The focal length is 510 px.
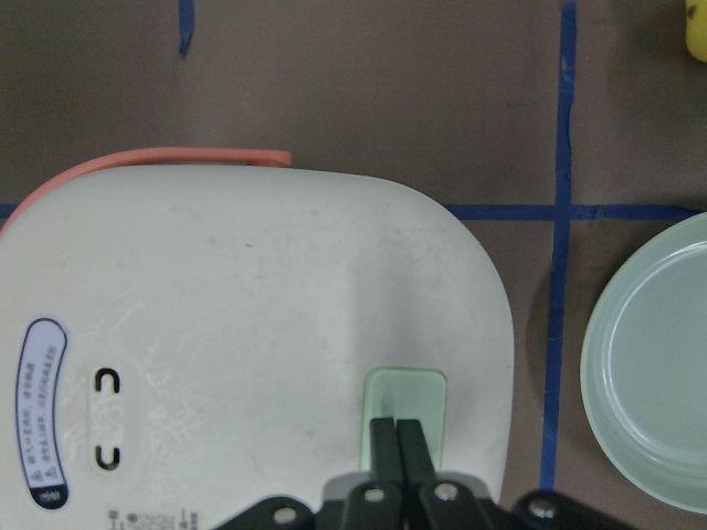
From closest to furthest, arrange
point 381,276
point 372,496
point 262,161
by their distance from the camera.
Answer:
point 372,496
point 381,276
point 262,161

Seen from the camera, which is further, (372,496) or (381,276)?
(381,276)

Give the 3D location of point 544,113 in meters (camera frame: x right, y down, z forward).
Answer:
(0.118, -0.095, 0.326)

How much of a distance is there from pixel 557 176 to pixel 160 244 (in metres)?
0.261

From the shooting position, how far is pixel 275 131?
0.332 metres

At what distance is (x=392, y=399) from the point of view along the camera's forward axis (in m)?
0.160

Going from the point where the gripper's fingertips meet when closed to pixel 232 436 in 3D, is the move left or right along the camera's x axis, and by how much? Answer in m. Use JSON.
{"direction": "left", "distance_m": 0.051}

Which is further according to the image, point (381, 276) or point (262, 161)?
point (262, 161)

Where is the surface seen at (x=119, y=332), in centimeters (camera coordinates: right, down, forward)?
(-7.5, 2.2, 15.9)

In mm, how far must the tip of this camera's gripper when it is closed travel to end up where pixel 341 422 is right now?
19

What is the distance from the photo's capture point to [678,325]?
1.087ft

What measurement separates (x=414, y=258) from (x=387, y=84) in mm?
203

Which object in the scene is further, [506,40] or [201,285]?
[506,40]

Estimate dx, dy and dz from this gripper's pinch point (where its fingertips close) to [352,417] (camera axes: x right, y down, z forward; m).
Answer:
(-0.013, -0.011, 0.001)

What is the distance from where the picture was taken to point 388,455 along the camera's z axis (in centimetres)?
13.5

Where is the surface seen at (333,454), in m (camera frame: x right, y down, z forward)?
(-0.009, 0.061, 0.162)

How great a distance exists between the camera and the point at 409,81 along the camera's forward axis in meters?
0.327

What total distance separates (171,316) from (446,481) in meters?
0.095

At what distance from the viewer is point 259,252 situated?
0.517ft

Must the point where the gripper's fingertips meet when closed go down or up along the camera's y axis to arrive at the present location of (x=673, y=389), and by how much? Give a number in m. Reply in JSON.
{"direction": "down", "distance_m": 0.024}

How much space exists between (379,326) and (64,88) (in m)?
0.294

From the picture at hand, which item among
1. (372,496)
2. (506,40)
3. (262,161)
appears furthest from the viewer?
(506,40)

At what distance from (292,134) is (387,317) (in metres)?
0.208

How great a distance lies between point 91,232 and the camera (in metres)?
0.159

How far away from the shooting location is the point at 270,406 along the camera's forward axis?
16.0 centimetres

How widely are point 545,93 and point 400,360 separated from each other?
24.0 centimetres

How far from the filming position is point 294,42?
0.326 m
